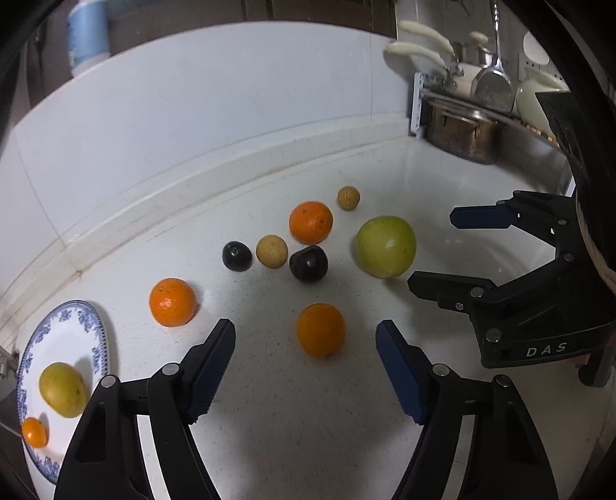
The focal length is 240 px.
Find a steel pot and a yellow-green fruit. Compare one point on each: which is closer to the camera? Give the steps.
Steel pot: pixel (458, 130), depth ≈ 35.9 cm
Yellow-green fruit: pixel (385, 245), depth ≈ 16.6 cm
Compare the depths: 16.6 < 35.9
Closer: yellow-green fruit
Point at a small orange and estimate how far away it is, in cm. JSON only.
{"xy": [172, 297], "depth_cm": 15.6}
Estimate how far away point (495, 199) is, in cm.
27.9
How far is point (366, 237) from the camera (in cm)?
17.4
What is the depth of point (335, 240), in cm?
23.1
